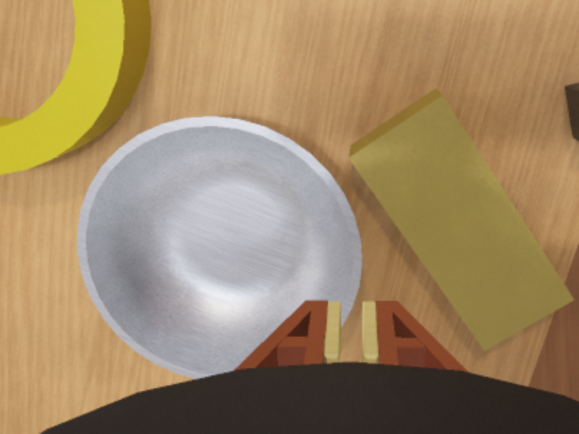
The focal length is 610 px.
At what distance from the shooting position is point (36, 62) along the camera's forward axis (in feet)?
0.739

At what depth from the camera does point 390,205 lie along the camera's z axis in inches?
7.99

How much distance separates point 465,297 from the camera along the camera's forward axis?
0.689 feet

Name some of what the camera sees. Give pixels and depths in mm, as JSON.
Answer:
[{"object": "block", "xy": [459, 219], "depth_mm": 201}, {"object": "bowl", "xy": [212, 241], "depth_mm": 234}]

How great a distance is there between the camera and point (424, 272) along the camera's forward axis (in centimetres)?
23.2

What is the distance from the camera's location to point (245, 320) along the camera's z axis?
0.776ft

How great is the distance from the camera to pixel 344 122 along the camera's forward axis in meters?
0.217

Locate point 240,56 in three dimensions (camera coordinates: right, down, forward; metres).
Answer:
(-0.017, -0.057, 0.215)

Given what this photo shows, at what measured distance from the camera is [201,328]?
0.236 metres

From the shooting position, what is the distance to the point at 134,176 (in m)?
0.216
